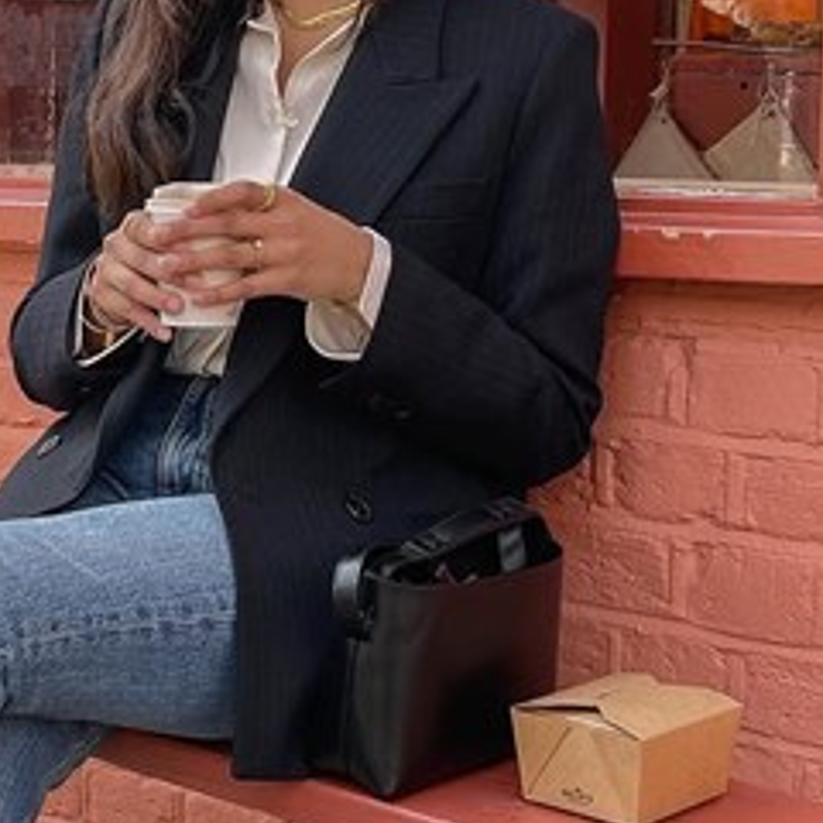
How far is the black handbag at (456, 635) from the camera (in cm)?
228.3
